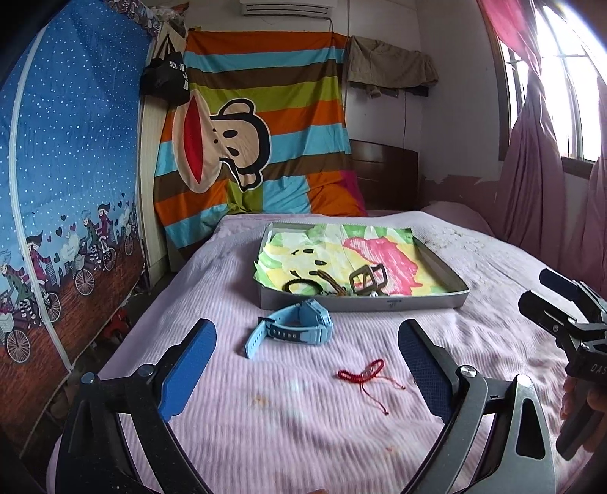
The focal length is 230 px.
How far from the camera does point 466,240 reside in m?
0.515

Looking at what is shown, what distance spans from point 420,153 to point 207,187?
5.507 feet

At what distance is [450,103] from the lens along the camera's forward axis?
1.210 m

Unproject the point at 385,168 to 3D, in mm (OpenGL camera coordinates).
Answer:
(628, 680, -1654)

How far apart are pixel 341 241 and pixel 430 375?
42.8cm

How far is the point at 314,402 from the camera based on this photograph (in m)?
0.170

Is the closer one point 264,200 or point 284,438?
point 284,438

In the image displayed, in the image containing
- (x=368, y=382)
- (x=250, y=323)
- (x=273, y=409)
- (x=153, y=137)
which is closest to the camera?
(x=273, y=409)

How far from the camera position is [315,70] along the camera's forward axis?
1.324 m

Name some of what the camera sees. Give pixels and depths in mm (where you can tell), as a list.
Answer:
- buckle [367, 279]
- red string bracelet [362, 374]
- pink bedspread [304, 429]: 141 mm
- blue watch [293, 329]: 234 mm
- gray tray [364, 304]: 295 mm
- black hair tie [302, 286]

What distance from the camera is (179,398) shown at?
2.59 inches

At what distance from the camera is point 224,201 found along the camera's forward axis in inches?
47.31

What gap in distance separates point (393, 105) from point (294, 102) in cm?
82.8

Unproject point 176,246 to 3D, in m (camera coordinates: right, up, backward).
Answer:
(-0.757, 0.055, -1.234)

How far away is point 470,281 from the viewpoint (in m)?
0.368

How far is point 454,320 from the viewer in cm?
28.8

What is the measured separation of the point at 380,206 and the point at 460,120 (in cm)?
95.2

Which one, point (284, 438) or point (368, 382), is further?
point (368, 382)
